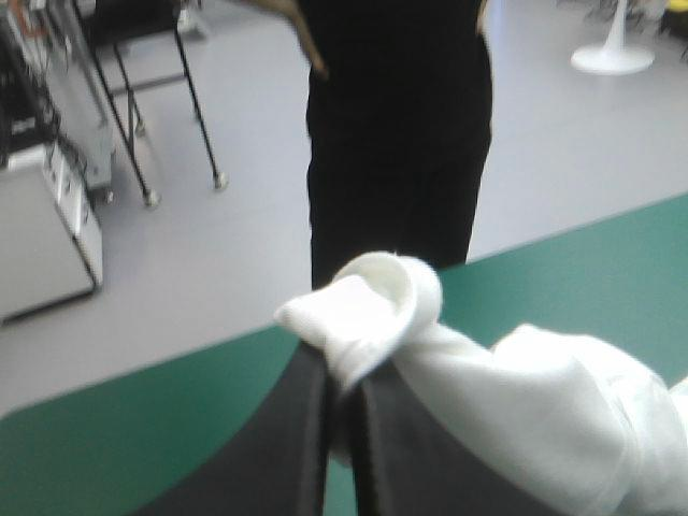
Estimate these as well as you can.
**Question:** Tell me the distance between the camera and point (x=554, y=172). Report lengths in feet. Roughly is fine.
**Answer:** 8 feet

**Question:** Tell me the distance between the camera and point (x=290, y=115). Report lengths in feet. Roughly is fine.
**Answer:** 12 feet

**Question:** Tell me the distance between the camera and point (x=266, y=191). Report lengths in feet. Roughly is fine.
**Answer:** 9 feet

**Question:** Tell me the distance between the camera and point (x=246, y=141). Report lengths in feet. Roughly is fine.
**Answer:** 11 feet

**Question:** Compare the depth of point (x=406, y=269) and point (x=490, y=486); which is closer to the camera?
**Answer:** point (x=490, y=486)

**Question:** Is point (x=181, y=370) more than 1 foot from where the picture was taken? Yes or no?
**Answer:** yes

**Question:** Distance, point (x=554, y=172) to point (x=181, y=370), in feet? Roughly is fine.
**Answer:** 7 feet

**Question:** Measure the straight-line distance from point (x=246, y=141) to point (x=266, y=191). Report lengths in feet. Roughly is fine.
**Answer:** 2 feet

